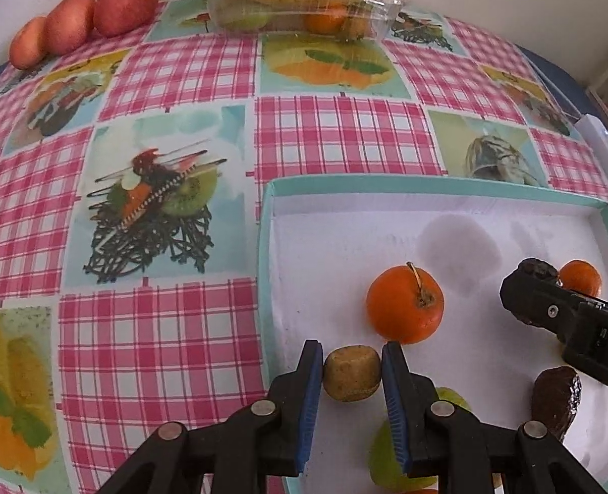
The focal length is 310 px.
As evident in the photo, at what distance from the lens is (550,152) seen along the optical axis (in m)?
0.22

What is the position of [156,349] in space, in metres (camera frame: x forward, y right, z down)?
(0.133, -0.073, 0.048)

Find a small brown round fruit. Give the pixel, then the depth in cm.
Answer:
(351, 374), 10.9 cm

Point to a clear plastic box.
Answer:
(302, 13)

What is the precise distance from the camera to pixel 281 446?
0.06 meters

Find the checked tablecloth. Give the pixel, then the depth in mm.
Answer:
(151, 195), 165 mm

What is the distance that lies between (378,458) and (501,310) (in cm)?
11.3

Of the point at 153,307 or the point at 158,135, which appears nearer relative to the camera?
the point at 153,307

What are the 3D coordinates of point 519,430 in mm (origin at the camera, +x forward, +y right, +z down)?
(53, 52, 46)

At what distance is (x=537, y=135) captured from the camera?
22.2 centimetres

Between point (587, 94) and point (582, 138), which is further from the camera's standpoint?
point (587, 94)

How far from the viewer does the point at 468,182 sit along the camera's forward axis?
6.12 inches

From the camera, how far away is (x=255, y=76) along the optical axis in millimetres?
204

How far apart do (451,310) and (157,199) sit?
0.579 feet

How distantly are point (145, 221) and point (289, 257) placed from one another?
8.5 centimetres

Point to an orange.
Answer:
(404, 303)

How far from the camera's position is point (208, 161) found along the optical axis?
17.6 centimetres

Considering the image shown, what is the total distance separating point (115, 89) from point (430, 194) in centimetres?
25.1

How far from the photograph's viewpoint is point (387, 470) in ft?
0.32

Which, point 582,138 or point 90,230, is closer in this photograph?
point 90,230

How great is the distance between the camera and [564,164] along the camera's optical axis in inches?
8.48
